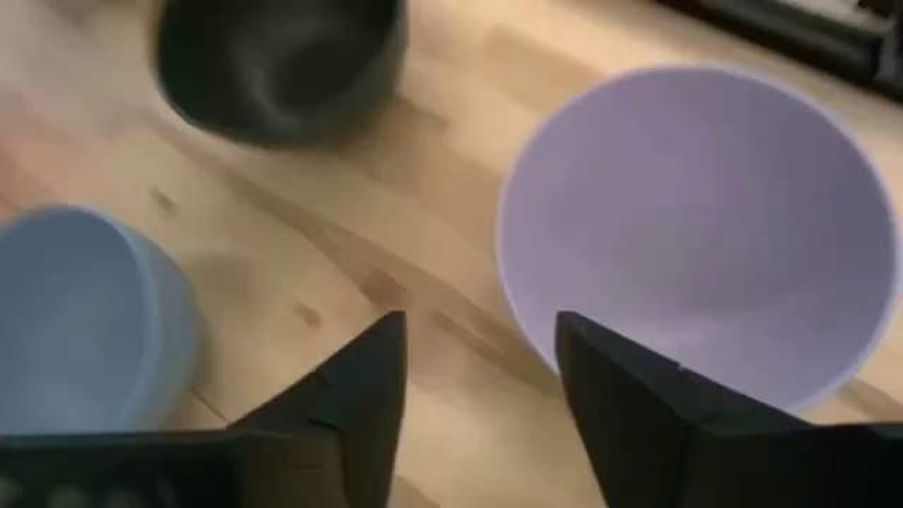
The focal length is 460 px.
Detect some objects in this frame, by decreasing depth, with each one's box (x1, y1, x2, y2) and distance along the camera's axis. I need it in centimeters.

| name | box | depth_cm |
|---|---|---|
| black plastic part | [155, 0, 406, 147] | 29.6 |
| light blue cup | [0, 206, 202, 435] | 28.0 |
| black plastic part | [656, 0, 903, 102] | 23.8 |
| purple bowl | [497, 66, 897, 411] | 22.7 |

